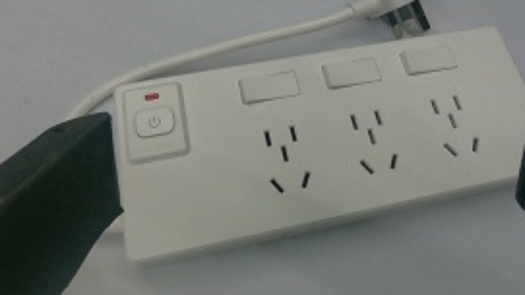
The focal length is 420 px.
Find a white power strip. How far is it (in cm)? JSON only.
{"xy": [322, 140], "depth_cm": 20.5}
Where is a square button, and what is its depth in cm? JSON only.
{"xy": [155, 123], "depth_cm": 20.1}
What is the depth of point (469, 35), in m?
0.236
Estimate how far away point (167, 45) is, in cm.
25.0
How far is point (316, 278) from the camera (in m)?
0.202
